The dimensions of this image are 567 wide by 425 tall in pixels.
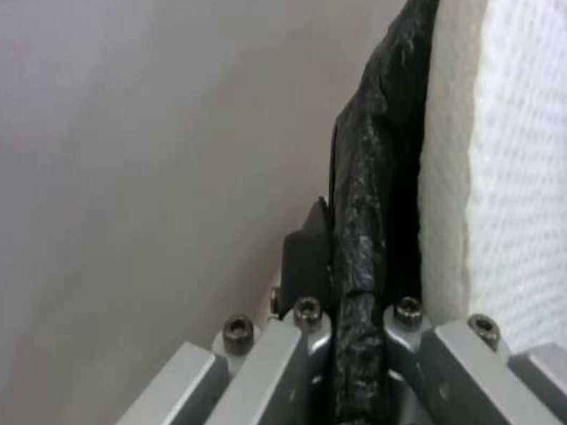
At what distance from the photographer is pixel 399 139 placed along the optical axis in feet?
0.40

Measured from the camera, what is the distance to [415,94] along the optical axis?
0.12m

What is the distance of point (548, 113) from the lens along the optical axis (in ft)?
0.42

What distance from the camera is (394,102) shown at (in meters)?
0.12

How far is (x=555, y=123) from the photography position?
132 mm

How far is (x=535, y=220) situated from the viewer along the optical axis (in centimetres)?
13.1

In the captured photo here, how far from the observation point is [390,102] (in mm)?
121

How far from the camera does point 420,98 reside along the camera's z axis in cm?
12.1
